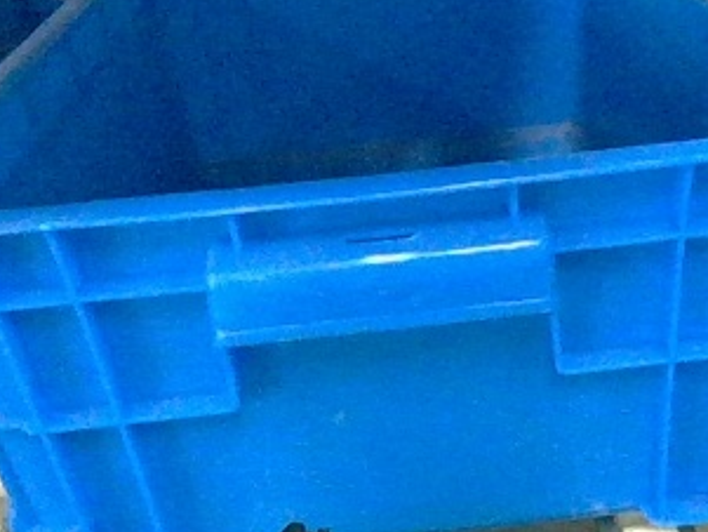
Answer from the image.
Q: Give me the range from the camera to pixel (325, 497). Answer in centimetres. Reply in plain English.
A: The distance between the camera and pixel (325, 497) comes out to 34.9 cm.
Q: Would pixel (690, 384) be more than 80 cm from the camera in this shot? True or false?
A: False.
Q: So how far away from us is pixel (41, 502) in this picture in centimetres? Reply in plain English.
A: The distance between the lens and pixel (41, 502) is 35.4 cm.
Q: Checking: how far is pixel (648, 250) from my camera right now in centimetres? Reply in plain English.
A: In camera coordinates, pixel (648, 250) has a depth of 29.0 cm.
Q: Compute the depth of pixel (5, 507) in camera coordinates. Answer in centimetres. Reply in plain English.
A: Seen from the camera, pixel (5, 507) lies at a depth of 44.9 cm.
